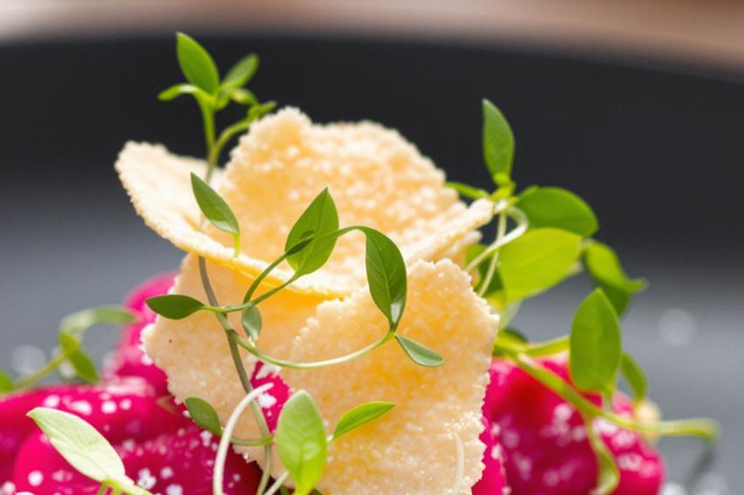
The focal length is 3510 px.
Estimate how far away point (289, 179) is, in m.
0.373
